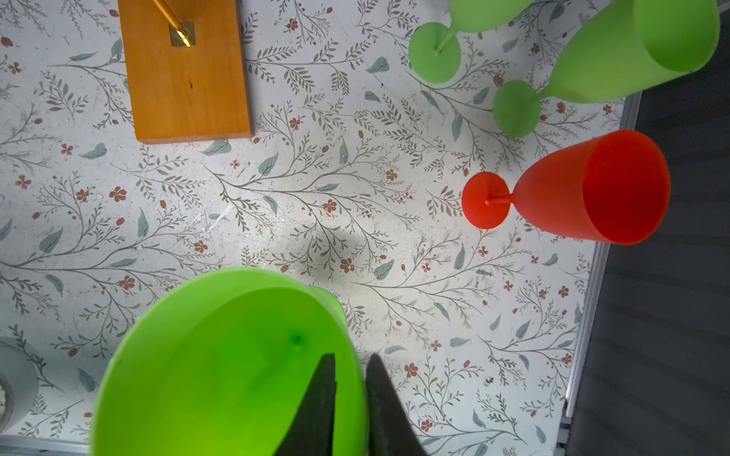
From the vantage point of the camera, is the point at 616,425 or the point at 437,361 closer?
the point at 437,361

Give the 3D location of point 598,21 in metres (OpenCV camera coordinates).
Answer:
(0.218, -0.167, 0.227)

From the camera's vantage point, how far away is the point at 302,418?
6.5 cm

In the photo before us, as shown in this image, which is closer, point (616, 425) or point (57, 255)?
point (57, 255)

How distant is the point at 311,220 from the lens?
0.328 m

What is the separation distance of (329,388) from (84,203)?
372 millimetres

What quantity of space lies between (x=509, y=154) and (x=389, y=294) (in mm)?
254

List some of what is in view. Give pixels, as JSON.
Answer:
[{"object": "upright green wine glass", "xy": [220, 367]}]

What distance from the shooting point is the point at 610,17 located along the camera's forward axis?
214mm

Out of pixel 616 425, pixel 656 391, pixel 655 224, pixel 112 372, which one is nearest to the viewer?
pixel 112 372

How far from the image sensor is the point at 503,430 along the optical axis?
1.226ft

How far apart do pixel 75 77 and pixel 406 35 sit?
39.4 cm

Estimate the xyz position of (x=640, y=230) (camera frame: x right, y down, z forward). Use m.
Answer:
(0.234, 0.005, 0.208)

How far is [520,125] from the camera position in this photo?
14.46 inches

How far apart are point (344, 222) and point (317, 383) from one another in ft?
0.857

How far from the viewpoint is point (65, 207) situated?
0.286 m

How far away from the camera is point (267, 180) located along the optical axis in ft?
1.048

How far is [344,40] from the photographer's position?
32.9 centimetres
